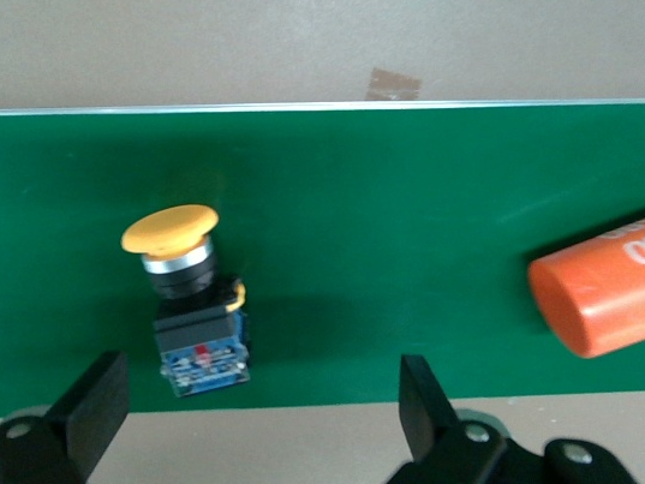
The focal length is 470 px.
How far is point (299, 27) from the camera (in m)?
0.255
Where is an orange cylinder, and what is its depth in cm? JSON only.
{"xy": [605, 292], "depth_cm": 19.0}
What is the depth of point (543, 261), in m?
0.210
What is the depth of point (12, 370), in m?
0.221
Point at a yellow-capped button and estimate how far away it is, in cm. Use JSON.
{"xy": [171, 232], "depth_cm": 18.7}
